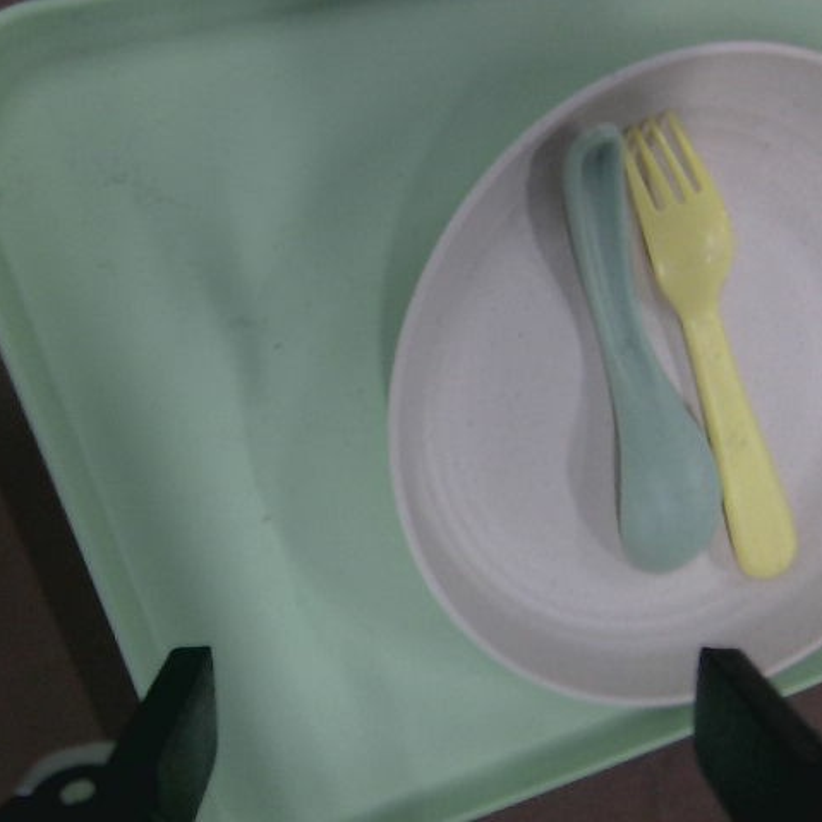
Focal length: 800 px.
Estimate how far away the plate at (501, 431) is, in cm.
24.4
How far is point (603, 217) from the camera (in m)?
0.224
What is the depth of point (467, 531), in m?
0.248
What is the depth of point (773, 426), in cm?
27.4
